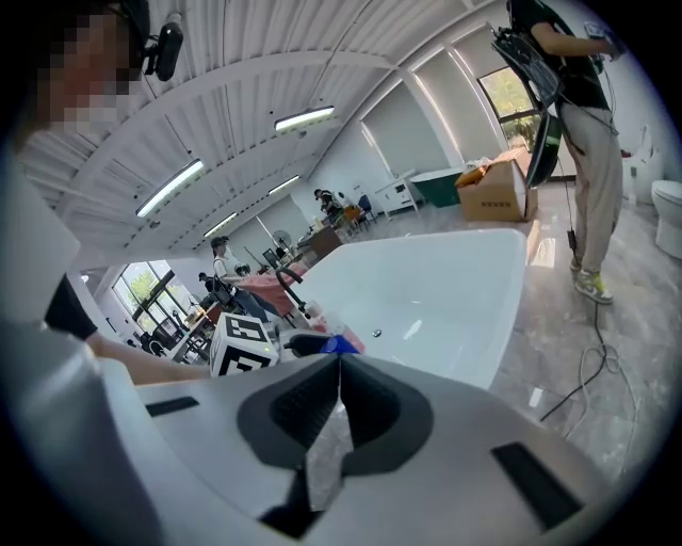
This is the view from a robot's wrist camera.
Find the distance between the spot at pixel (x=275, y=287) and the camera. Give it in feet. around 5.3 feet
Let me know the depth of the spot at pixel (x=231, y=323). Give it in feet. around 0.6 feet
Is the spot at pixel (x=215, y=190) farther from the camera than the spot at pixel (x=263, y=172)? no
